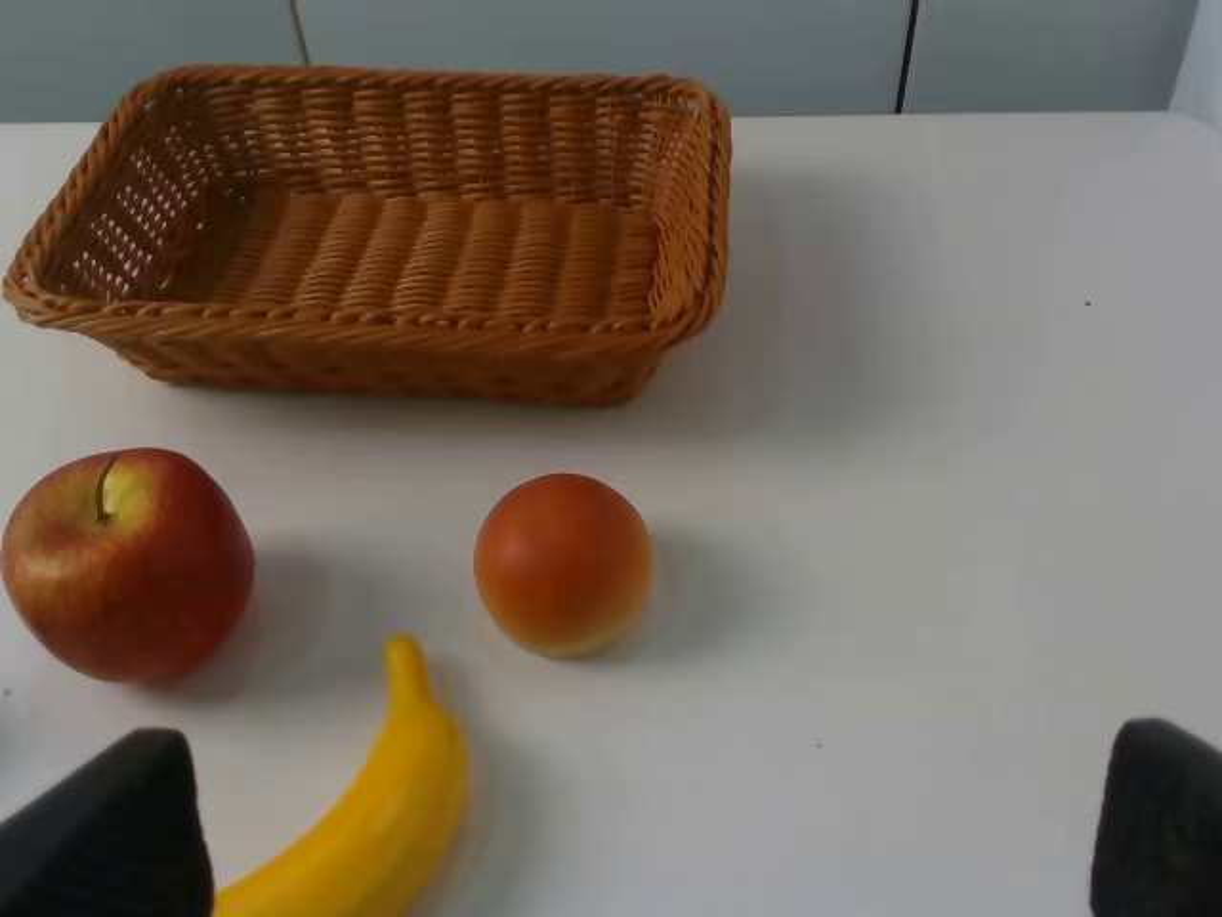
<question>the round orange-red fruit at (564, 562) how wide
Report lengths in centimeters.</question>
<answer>6.5 centimeters</answer>
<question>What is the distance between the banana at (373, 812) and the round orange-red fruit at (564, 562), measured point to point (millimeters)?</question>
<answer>102 millimeters</answer>
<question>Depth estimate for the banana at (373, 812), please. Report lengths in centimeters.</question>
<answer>35.6 centimeters</answer>
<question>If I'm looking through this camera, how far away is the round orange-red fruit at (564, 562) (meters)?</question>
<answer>0.402 meters</answer>
